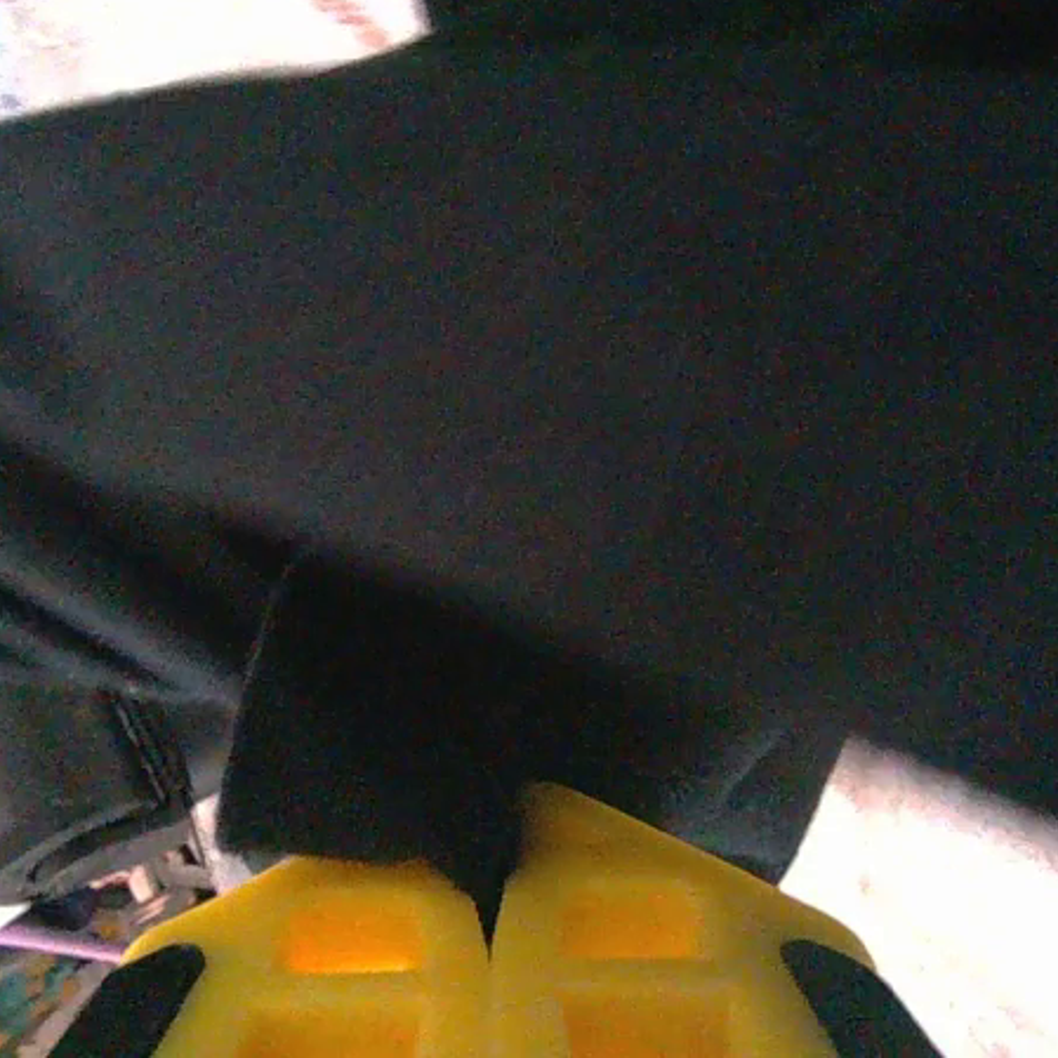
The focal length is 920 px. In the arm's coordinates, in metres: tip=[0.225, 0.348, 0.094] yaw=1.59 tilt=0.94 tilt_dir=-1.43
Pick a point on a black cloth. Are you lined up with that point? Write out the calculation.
Black cloth: at (564, 392)
Where the gripper would land if lowered vertically: (953, 545)
Offset right in the image: about -0.008 m
Offset up in the image: about 0.042 m
Image right, in the arm's axes = (cos(yaw), sin(yaw)) = (cos(1.59), sin(1.59)) = (-0.019, 1.000)
Image up, in the arm's axes = (-sin(yaw), cos(yaw)) = (-1.000, -0.019)
Move = offset right * image right + offset up * image up = -0.008 * (-0.019, 1.000) + 0.042 * (-1.000, -0.019) = (-0.042, -0.009) m
New position = tip + move = (0.225, 0.348) + (-0.042, -0.009) = (0.183, 0.339) m
Distance to move = sqrt((-0.042)^2 + (-0.009)^2) = 0.043 m
Lined up (within 0.02 m)? 0.043 >= 0.02, so no
